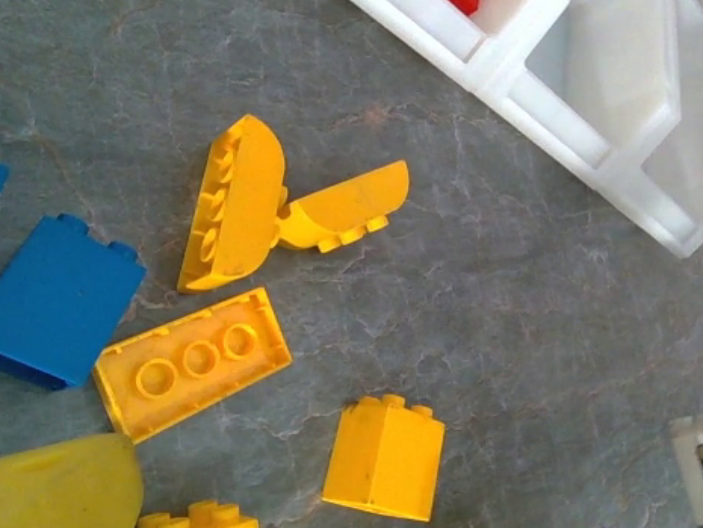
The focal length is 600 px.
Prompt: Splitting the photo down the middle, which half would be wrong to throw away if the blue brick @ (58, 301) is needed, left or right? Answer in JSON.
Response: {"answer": "left"}

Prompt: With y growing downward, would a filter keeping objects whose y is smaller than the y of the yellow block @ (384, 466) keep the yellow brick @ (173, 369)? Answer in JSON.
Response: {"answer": "yes"}

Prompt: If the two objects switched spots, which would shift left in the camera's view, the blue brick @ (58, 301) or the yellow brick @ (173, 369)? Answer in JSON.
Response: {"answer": "the yellow brick"}

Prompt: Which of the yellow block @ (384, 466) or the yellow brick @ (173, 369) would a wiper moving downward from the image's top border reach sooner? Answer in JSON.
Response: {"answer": "the yellow brick"}

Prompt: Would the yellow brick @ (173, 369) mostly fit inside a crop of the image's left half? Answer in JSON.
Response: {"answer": "yes"}

